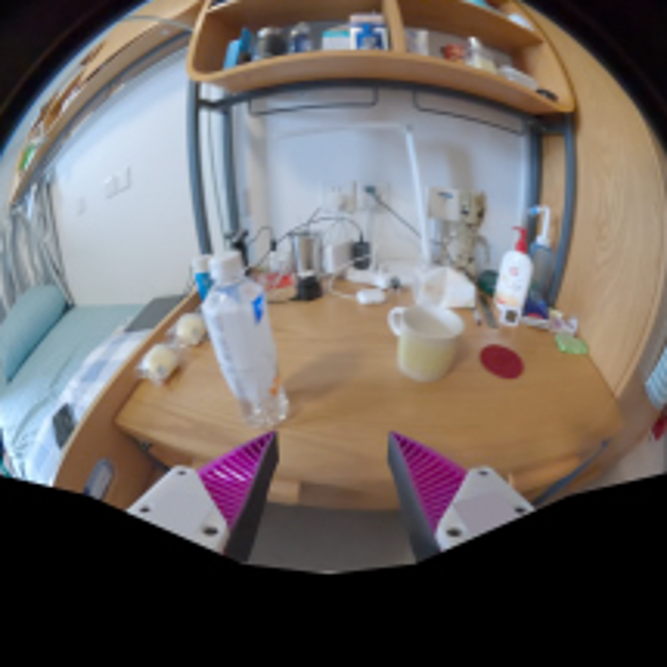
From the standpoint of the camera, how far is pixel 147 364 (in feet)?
1.143

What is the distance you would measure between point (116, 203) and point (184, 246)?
0.399 m

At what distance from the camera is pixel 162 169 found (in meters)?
0.610

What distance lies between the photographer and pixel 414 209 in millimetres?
632

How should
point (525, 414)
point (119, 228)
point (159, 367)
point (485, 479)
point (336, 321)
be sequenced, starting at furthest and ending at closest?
point (119, 228)
point (336, 321)
point (159, 367)
point (525, 414)
point (485, 479)

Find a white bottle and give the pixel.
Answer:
(513, 280)

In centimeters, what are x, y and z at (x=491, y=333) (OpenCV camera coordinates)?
(30.4, 0.1, 45.7)

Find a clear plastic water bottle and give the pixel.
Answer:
(246,339)

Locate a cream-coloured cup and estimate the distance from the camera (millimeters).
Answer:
[429,342], 323 millimeters

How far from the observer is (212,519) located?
0.064m

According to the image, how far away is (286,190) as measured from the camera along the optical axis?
25.15 inches

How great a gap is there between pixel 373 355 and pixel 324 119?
584 millimetres

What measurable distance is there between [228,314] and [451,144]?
0.681 meters

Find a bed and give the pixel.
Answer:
(82, 336)

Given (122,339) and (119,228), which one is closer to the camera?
(122,339)

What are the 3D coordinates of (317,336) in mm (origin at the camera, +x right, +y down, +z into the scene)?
(-26, 5, 463)

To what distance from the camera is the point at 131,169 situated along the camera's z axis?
59.7 centimetres

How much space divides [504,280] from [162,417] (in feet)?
2.209

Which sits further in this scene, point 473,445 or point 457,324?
point 457,324

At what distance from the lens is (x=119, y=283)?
0.865 metres

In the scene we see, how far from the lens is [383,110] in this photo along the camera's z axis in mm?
490

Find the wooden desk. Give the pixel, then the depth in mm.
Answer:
(339, 392), 357 mm
